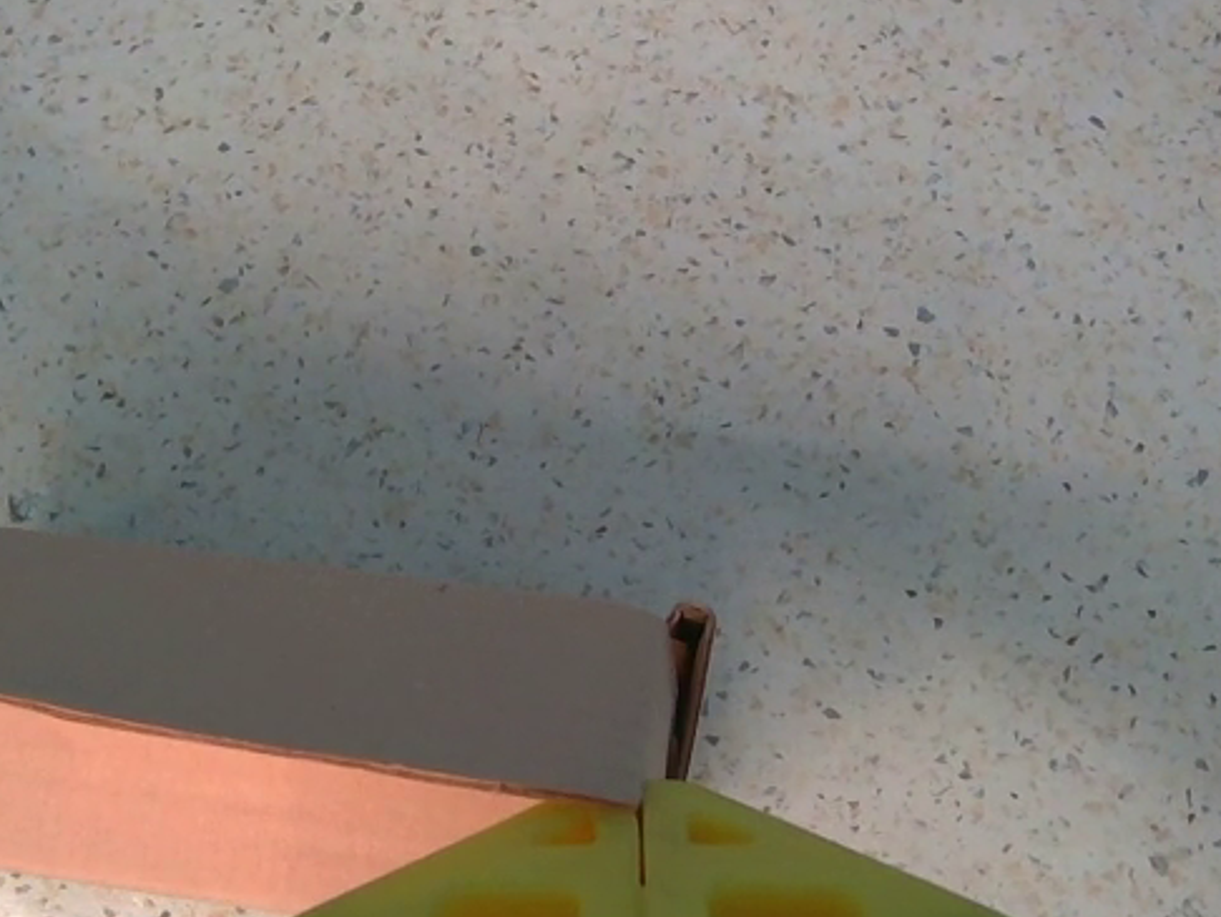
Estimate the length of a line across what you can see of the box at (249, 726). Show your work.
Physical span: about 4.0 cm
Edges: (230, 900), (268, 563)
Span in the image = sqrt((268 - 230)^2 + (900 - 563)^2) = 339 px
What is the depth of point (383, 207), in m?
0.248
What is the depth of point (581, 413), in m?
0.233
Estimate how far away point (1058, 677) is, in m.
0.214
